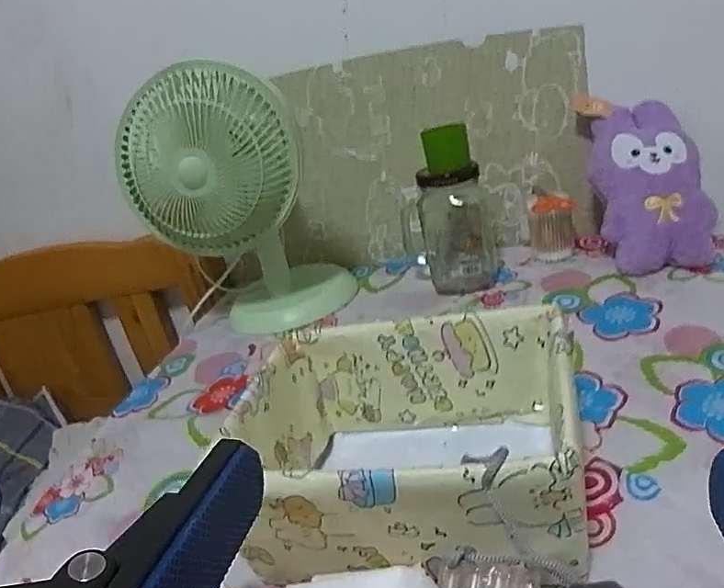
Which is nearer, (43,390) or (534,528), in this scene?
(534,528)

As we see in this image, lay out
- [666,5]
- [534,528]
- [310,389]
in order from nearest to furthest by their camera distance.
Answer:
[534,528], [310,389], [666,5]

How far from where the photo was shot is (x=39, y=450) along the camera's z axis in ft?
2.962

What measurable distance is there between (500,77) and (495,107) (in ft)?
0.132

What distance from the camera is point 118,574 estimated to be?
7.5cm

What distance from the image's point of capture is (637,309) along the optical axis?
50.6 cm

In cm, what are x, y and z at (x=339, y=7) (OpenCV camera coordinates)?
(-4.4, -37.0, 67.5)

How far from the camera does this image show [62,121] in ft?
2.735

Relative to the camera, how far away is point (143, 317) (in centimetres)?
91.3

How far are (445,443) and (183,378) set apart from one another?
349 mm

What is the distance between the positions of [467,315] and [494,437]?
0.295 ft

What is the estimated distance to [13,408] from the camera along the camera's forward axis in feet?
3.193

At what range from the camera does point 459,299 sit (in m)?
0.630

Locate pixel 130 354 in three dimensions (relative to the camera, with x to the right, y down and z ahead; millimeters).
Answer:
(-433, 108, 983)

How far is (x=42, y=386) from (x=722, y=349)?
1.196m

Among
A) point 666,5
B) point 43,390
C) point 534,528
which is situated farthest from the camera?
point 43,390

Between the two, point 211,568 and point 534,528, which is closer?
point 211,568

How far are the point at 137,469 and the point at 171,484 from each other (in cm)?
5.3

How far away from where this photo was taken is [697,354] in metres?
0.410

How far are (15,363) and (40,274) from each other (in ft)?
0.880

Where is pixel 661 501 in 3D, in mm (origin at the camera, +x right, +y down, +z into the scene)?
(175, 128, 291)

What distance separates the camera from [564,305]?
21.81 inches

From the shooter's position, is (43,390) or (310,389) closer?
(310,389)
